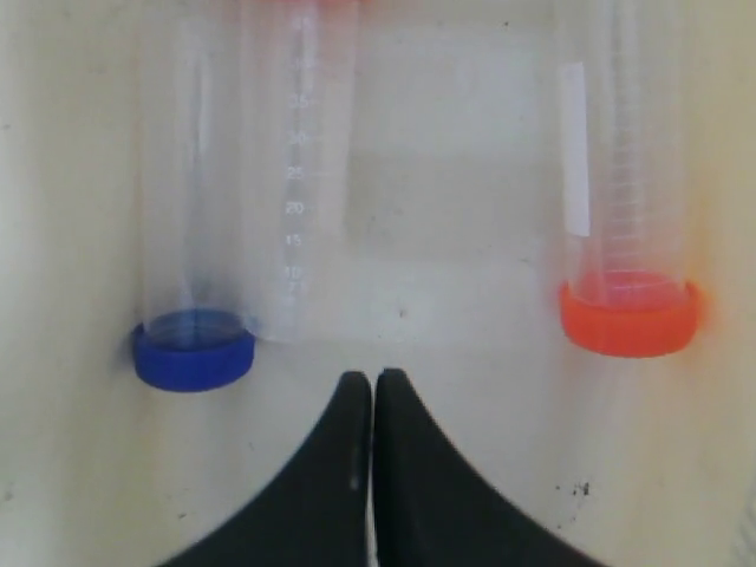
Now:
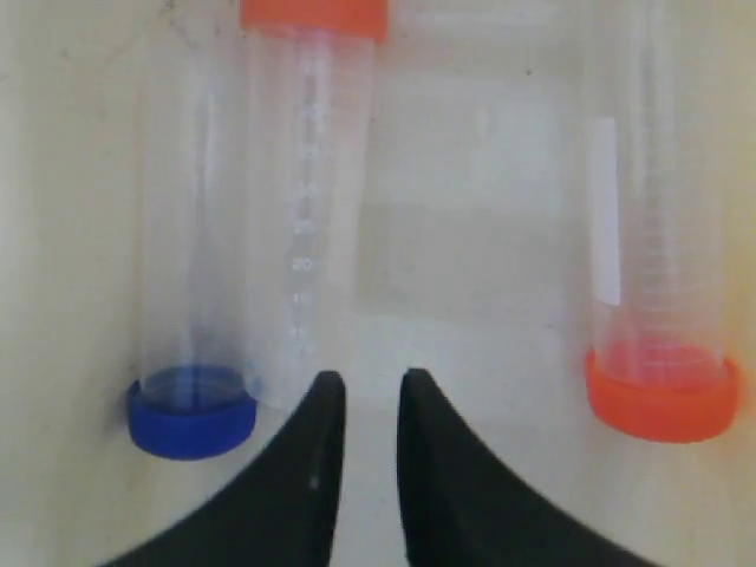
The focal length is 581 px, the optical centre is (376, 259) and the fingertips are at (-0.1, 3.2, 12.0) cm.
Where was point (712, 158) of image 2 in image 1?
[675, 97]
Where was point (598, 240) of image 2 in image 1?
[570, 178]
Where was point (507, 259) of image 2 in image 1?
[486, 200]
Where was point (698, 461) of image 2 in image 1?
[663, 376]
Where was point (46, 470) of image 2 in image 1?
[61, 401]
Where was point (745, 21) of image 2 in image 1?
out of view
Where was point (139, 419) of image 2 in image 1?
[145, 358]
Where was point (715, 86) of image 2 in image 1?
[677, 30]
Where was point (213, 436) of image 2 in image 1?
[215, 370]
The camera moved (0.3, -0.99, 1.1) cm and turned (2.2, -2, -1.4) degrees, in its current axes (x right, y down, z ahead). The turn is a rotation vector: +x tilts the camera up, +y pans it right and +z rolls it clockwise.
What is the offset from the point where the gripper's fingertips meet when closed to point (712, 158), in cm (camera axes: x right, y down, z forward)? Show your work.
In image 1: (675, 97)
Lens distortion: small
With the camera's turn undone = (675, 97) rotated by (-2.2, 2, 1.4) degrees = (702, 126)
Shift in y = 126 - 158 = -32 px
Pixels from centre = 126 - 259 = -133 px
Depth = (focal length × move down - pixels from centre × move ahead) / shift = (581 × (-0.99) - (-133) × 1.1) / (-32) = (-575.19 - (-146.3)) / (-32) = -428.89 / (-32) = 13.4 cm
Right of the camera = (x - centre x) × depth / focal length = (712 - 376) × 13.4 / 581 = 7.7 cm
Down from the camera = (y - centre y) × depth / focal length = (158 - 259) × 13.4 / 581 = -2.3 cm
Offset = (right, down, depth) - fingertips = (7.7, -2.3, 13.4) - (-0.1, 3.2, 12.0) = (7.8, -5.5, 1.4) cm
Would closing now pinch that exact spot? no
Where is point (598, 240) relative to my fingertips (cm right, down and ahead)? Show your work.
In image 1: (570, 178)
Lens distortion: small
With the camera's turn undone = (570, 178) rotated by (-2.2, 2, 1.4) degrees = (594, 205)
Shift in y = 205 - 240 = -35 px
Pixels from centre = 205 - 259 = -54 px
Depth = (focal length × move down - pixels from centre × move ahead) / shift = (581 × (-0.99) - (-54) × 1.1) / (-35) = (-575.19 - (-59.4)) / (-35) = -515.79 / (-35) = 14.7 cm
Right of the camera = (x - centre x) × depth / focal length = (598 - 376) × 14.7 / 581 = 5.6 cm
Down from the camera = (y - centre y) × depth / focal length = (240 - 259) × 14.7 / 581 = -0.5 cm
Offset = (right, down, depth) - fingertips = (5.6, -0.5, 14.7) - (-0.1, 3.2, 12.0) = (5.7, -3.7, 2.7) cm
Would closing now pinch that exact spot? no
